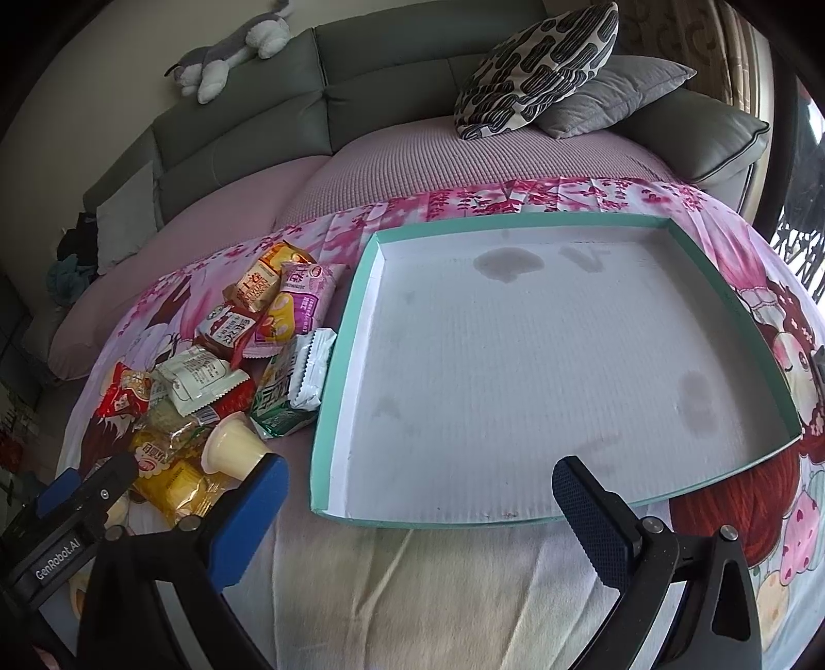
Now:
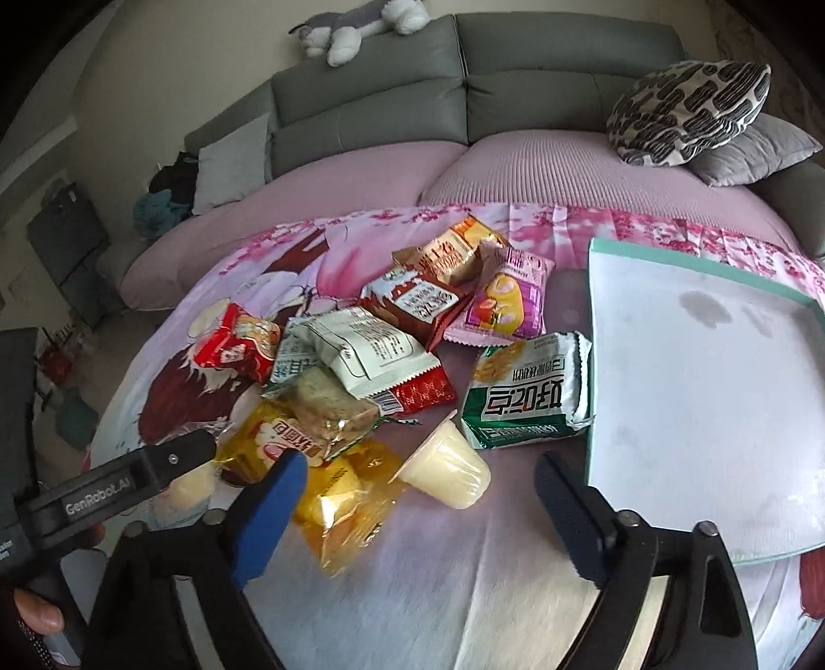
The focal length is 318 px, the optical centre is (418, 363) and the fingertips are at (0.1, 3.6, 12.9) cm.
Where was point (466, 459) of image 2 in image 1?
[248, 446]
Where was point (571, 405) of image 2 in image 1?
[296, 392]
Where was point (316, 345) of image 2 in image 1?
[164, 383]
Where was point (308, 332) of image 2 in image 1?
[158, 374]
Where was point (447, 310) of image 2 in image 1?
[243, 333]
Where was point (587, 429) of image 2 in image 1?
[318, 408]
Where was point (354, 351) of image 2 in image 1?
[180, 382]
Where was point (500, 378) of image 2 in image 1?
[269, 380]
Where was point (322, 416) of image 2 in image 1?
[163, 433]
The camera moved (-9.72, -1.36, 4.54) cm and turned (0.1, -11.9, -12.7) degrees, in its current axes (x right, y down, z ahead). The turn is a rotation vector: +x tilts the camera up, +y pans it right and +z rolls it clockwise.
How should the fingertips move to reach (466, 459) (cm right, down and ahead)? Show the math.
Match in image 1: (248, 446)
Lens distortion: too large to triangulate
Depth ≈ 13.8 cm
Right of the camera ≈ 2.2 cm
Down from the camera ≈ 4.3 cm
From the fingertips = (right, down, depth) − fingertips = (2.2, 4.3, 13.8) − (0.1, 3.6, 12.9) = (2.1, 0.7, 0.9) cm
If I closed now, would that point be between the fingertips? maybe
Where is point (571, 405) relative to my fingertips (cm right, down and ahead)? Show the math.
Match in image 1: (296, 392)
Lens distortion: too large to triangulate
Depth ≈ 12.4 cm
Right of the camera ≈ 6.5 cm
Down from the camera ≈ 1.8 cm
From the fingertips = (right, down, depth) − fingertips = (6.5, 1.8, 12.4) − (0.1, 3.6, 12.9) = (6.4, -1.8, -0.5) cm
If I closed now, would that point be between the fingertips? no
